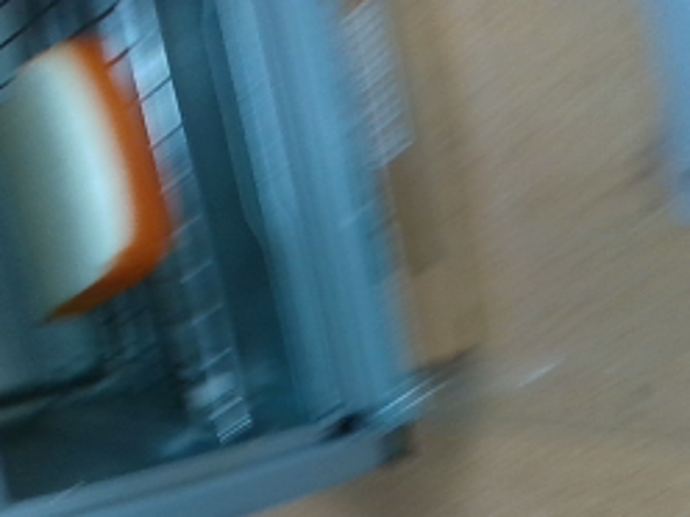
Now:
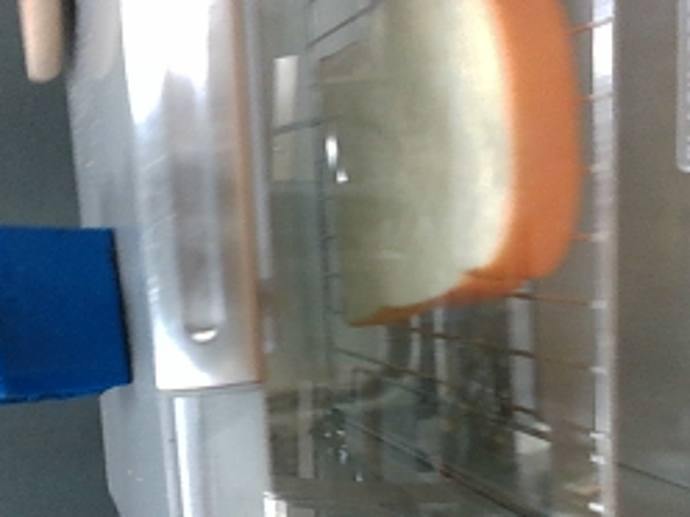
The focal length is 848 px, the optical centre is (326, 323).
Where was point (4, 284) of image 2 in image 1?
out of view
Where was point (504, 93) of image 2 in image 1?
[98, 137]
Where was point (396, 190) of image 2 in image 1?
[47, 213]
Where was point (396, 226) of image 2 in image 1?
[52, 240]
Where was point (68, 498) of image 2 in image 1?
out of view
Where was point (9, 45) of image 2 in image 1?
out of view
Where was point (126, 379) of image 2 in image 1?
out of view
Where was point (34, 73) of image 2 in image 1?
out of view
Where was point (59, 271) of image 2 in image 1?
out of view
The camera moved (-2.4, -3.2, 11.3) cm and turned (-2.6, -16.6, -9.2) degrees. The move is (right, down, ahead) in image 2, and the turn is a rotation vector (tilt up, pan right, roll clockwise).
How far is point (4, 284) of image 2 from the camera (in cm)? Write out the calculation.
Same point in image 1: out of view, so can't triangulate
Estimated depth ≈ 24.4 cm
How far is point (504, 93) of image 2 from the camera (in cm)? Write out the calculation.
Same point in image 1: (98, 137)
Lens distortion: small
Without the rotation = (98, 137) rotated by (2.6, 16.6, 9.2) degrees = (382, 88)
Parallax in x = 382 - 504 = -122 px
Pixels from centre = 382 - 326 = 56 px
Depth = (focal length * move right - pixels from centre * move ahead) / parallax = (848 * (-2.4) - 56 * 11.3) / (-122) = (-2035.2 - 632.8) / (-122) = -2668 / (-122) = 21.9 cm
